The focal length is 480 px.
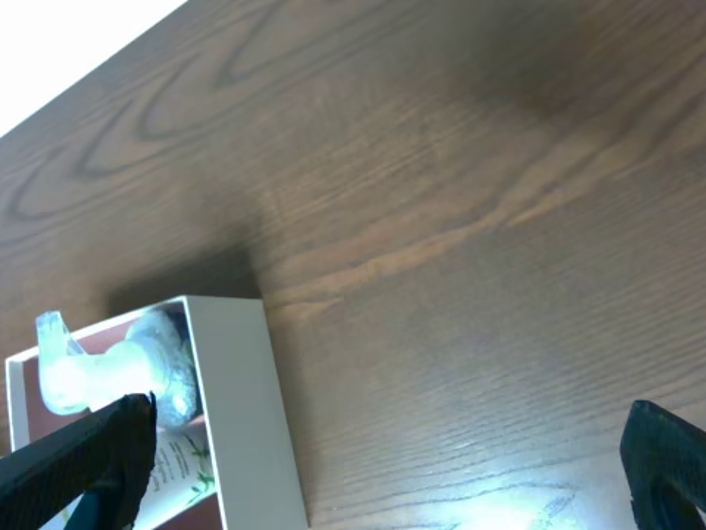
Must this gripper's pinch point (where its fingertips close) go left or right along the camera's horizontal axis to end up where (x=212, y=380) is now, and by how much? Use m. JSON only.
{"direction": "left", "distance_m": 0.102}

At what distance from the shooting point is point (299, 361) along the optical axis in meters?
0.394

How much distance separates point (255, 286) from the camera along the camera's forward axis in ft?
1.373

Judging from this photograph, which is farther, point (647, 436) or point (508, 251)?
point (508, 251)

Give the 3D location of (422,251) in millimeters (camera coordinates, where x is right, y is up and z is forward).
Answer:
(53, 11, 359)

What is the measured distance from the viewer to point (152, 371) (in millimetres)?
307

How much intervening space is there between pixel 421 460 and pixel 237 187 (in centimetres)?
27.6

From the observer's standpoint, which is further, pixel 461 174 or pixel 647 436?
pixel 461 174

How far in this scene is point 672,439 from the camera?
76 mm

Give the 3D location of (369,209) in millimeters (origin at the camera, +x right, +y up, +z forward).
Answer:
(14, 44, 380)

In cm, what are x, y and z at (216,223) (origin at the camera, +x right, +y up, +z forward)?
(-12.2, 3.8, 44.2)

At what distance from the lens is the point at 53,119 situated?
550 mm

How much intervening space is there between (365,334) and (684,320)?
0.714 ft

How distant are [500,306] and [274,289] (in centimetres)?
18.8

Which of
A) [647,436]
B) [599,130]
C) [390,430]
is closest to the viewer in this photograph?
[647,436]

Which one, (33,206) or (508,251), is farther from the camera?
(33,206)

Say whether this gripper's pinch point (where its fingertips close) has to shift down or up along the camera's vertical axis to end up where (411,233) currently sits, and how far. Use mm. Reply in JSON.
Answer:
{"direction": "up", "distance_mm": 59}

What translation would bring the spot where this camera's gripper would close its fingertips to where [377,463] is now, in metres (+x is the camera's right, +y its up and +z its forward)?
(0.012, -0.115, 0.264)

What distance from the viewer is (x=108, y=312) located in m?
0.487

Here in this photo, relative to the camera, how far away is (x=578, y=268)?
0.312m

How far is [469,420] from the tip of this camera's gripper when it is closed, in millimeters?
262

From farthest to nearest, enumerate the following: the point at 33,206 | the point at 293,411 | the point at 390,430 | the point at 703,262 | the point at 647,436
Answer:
the point at 33,206, the point at 293,411, the point at 390,430, the point at 703,262, the point at 647,436

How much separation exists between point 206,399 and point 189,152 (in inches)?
9.76

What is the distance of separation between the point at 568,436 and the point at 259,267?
0.896ft

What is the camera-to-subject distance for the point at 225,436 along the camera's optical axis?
1.081 feet

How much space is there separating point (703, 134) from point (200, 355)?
0.360 meters

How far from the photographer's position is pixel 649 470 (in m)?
0.082
